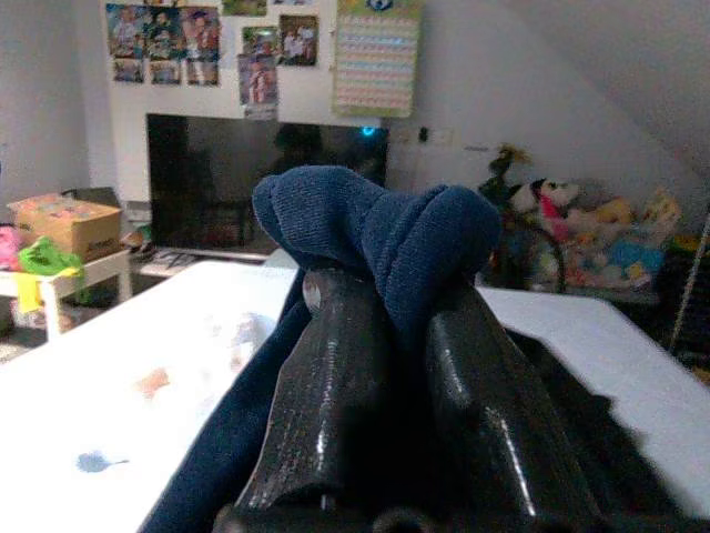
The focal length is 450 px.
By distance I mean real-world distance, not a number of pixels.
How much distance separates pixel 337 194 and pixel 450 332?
34 millimetres

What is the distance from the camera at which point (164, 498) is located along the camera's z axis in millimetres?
87

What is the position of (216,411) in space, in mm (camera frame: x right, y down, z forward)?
(-30, 32, 96)

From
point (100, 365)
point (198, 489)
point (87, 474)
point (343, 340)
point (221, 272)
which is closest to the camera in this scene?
point (343, 340)

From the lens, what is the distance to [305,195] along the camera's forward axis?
8.6cm

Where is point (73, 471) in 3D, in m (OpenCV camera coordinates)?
(-0.205, 0.151, 0.325)

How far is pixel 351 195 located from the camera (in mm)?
84

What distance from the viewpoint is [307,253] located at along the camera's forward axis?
0.093 meters

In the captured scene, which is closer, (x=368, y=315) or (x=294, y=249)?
(x=368, y=315)

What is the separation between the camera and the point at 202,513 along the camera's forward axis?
83 millimetres

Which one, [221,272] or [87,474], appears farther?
[221,272]

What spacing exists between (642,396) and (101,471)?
0.533 meters

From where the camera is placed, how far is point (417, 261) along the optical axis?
6.9 centimetres

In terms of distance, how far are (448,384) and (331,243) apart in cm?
3.5

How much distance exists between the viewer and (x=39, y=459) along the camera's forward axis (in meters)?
0.334

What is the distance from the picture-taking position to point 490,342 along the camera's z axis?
2.52 inches

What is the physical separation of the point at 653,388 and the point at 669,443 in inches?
4.65

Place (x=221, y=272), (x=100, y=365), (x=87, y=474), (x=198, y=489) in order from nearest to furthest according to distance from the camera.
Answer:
1. (x=198, y=489)
2. (x=87, y=474)
3. (x=100, y=365)
4. (x=221, y=272)

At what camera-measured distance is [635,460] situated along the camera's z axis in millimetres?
295

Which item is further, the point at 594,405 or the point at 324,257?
the point at 594,405

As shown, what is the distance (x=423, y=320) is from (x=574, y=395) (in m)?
0.303

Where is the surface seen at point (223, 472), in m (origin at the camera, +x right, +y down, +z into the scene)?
(-0.026, 0.041, 0.087)
